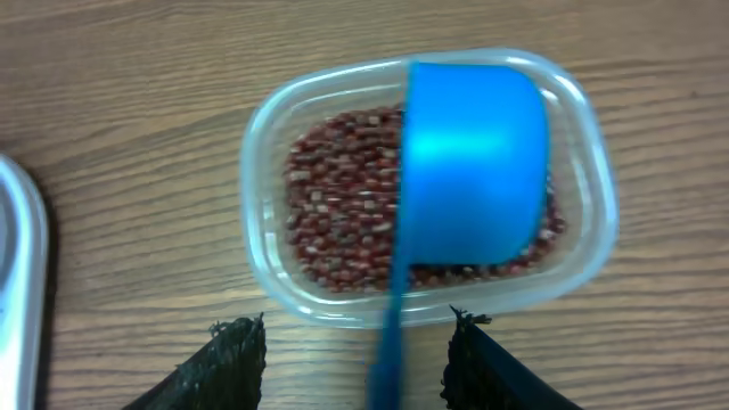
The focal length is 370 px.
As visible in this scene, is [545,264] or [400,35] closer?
[545,264]

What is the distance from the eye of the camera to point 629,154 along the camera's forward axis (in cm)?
23.3

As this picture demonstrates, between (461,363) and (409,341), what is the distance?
0.447 ft

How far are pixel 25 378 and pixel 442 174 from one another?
9.96 inches

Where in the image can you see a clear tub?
(264,136)

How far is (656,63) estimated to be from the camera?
24.5cm

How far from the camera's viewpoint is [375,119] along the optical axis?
0.192m

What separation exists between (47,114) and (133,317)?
15.7 cm

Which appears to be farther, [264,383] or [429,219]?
[264,383]

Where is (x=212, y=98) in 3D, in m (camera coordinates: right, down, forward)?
(-0.102, -0.072, 0.253)

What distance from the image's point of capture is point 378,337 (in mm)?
215

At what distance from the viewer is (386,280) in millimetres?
177

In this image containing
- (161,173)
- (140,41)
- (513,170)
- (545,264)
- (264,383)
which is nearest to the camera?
(513,170)

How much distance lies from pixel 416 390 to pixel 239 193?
0.160 metres

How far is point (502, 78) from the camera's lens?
5.33 inches

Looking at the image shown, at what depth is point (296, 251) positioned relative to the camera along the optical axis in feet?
0.605

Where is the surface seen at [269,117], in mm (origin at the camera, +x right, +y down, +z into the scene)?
(-43, -39, 171)

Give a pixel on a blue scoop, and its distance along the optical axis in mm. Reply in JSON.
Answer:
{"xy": [473, 160], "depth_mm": 124}

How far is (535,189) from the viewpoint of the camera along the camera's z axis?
0.126 metres
